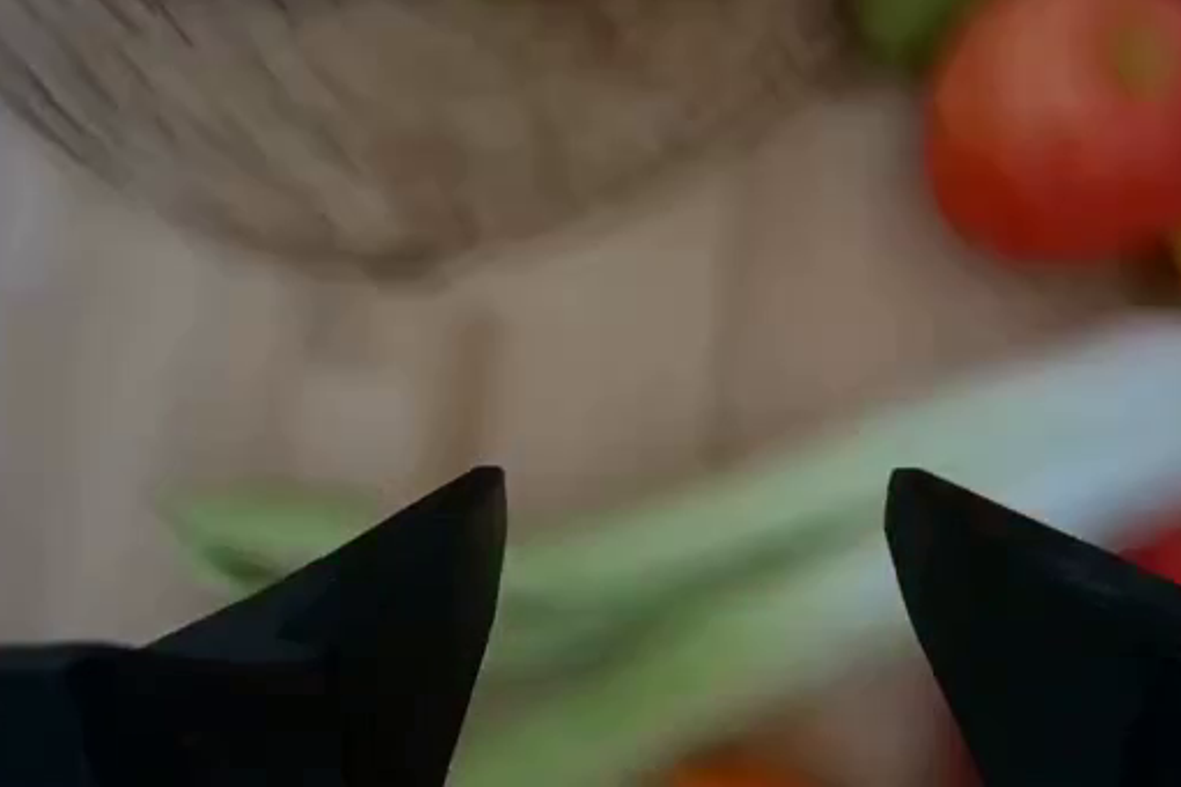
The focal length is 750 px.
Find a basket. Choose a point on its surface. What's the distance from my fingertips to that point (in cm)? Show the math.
Where the fingertips would meet: pixel (711, 508), depth ≈ 11.0 cm
Basket: pixel (371, 112), depth ≈ 24.6 cm
Ahead = object depth - fingertip depth = 24.6 - 11.0 = 13.6 cm
Right of the fingertips ≈ -9.9 cm
Down from the fingertips ≈ -10.7 cm
Distance = √(ahead² + right² + down²) = √(13.6² + (-9.9)² + (-10.7)²) = 19.9 cm
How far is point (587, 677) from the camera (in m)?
0.20
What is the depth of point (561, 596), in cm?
20.4
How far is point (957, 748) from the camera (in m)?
0.22
